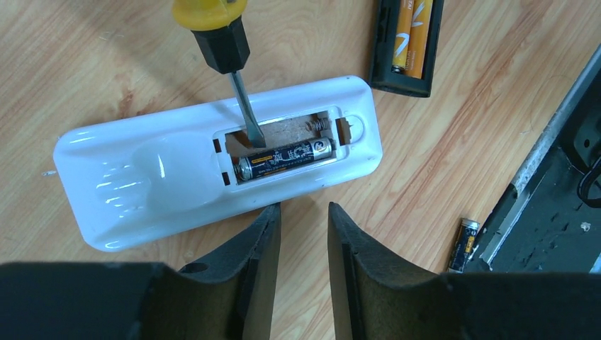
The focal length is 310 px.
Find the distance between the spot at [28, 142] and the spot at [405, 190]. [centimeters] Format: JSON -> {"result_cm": 17.8}
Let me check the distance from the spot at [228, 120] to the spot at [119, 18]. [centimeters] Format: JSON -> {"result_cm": 6.0}
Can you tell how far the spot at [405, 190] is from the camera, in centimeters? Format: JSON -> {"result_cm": 18.0}
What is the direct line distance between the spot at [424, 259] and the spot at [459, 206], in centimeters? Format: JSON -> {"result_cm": 4.1}
